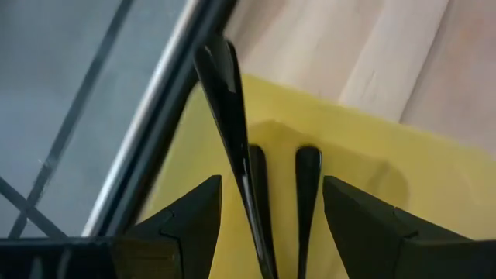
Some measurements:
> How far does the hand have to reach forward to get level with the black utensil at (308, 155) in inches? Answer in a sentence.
For the fingertips to be even with the black utensil at (308, 155), the arm must advance 2 in.
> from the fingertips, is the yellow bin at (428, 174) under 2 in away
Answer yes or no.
No
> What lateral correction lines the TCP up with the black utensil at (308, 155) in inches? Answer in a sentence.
I need to move sideways to line up with the black utensil at (308, 155), and the move is 1 in to the right.
